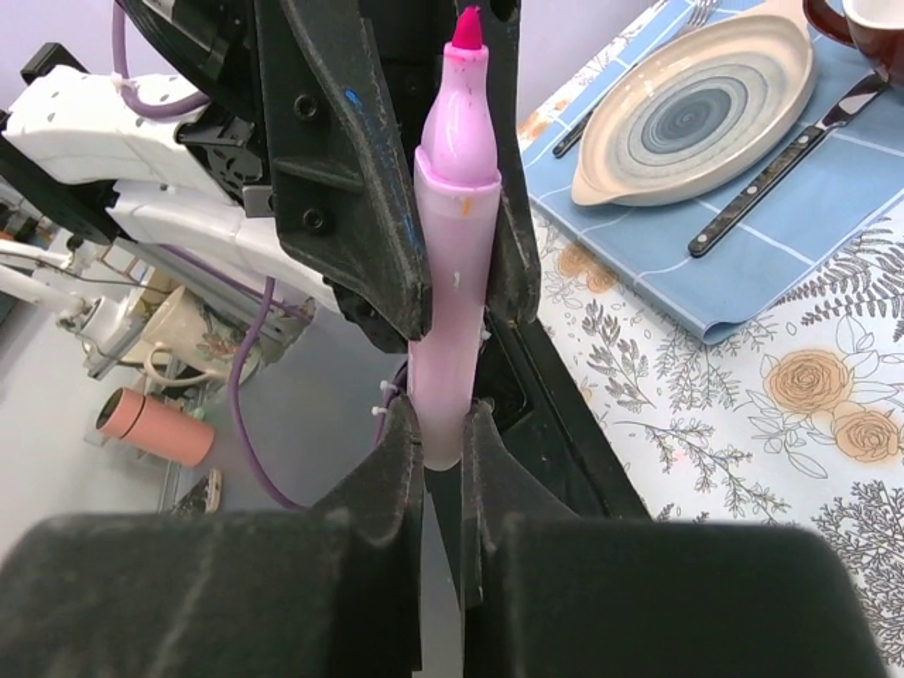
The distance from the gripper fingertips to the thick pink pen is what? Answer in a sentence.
It's 7.2 cm.

